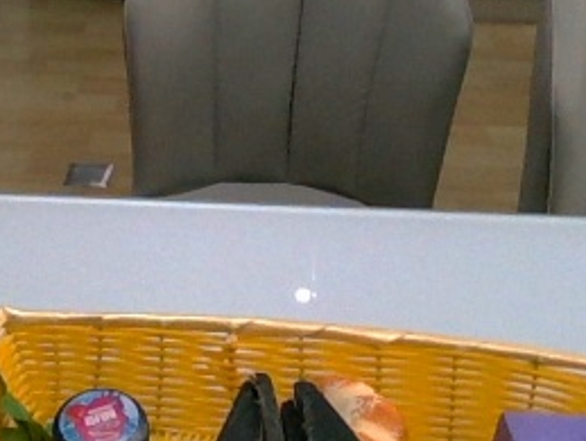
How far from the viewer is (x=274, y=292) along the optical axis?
2.318ft

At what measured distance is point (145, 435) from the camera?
17.34 inches

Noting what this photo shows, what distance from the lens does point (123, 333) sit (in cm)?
53.2

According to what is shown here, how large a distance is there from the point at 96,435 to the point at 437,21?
709mm

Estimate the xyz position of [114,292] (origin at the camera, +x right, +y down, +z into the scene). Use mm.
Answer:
(-139, 56, 692)

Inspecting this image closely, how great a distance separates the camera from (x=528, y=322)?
2.276 ft

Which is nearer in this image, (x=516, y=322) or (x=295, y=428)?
(x=295, y=428)

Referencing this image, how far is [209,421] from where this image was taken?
0.546 meters

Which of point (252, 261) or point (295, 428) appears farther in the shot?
point (252, 261)

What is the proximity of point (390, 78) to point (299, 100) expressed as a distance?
4.58 inches

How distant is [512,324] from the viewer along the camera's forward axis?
2.261ft

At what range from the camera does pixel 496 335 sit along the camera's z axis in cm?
67.1

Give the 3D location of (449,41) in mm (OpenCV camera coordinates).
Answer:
(167, -195, 1009)

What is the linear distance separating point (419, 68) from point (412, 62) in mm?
12

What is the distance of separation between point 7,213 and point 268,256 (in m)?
0.236

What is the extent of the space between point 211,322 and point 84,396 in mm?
109

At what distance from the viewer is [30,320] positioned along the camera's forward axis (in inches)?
20.66

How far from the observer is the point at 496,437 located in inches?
19.94

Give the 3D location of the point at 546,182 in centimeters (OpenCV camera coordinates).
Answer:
(27.6, -4.2, 103.3)
